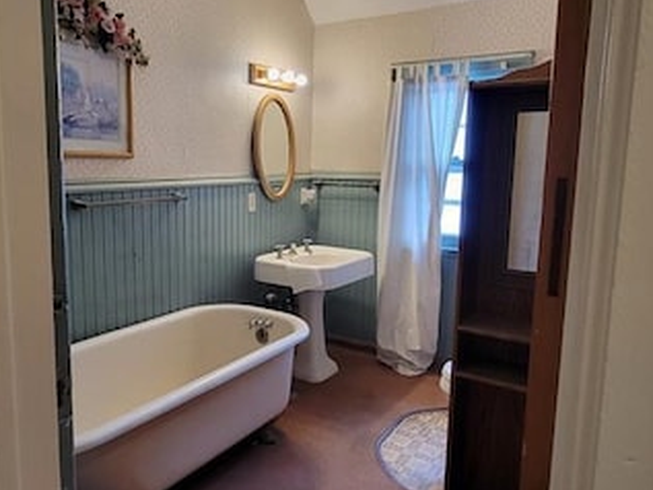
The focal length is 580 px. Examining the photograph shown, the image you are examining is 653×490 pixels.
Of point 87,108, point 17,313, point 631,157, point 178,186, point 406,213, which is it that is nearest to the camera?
point 631,157

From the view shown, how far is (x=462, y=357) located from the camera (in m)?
2.08

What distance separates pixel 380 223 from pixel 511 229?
160cm

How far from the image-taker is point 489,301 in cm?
214

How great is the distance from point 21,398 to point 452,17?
3.14 metres

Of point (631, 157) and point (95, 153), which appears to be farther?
point (95, 153)

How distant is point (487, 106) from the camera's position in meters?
1.99

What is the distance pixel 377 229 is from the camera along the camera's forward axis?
367 cm

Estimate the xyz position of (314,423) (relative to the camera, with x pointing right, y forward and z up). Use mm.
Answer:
(-68, 2873, -879)

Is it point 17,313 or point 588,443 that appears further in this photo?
point 17,313

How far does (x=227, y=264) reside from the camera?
128 inches

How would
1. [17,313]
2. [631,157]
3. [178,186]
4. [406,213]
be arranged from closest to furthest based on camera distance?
[631,157]
[17,313]
[178,186]
[406,213]

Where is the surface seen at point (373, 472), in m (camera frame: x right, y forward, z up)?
(0.19, 2.46, -0.95)

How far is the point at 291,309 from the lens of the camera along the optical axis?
358 cm

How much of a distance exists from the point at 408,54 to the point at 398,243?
1132mm

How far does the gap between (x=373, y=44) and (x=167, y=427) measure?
258 centimetres

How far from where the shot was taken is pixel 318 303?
343cm

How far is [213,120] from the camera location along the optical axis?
9.91 feet

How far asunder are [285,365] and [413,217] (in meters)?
1.37

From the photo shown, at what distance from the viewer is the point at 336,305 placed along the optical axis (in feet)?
13.0

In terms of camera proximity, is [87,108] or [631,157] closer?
[631,157]

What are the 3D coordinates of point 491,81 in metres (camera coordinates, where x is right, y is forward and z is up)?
(0.53, 1.90, 0.53)

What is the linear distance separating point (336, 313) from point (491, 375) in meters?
2.03
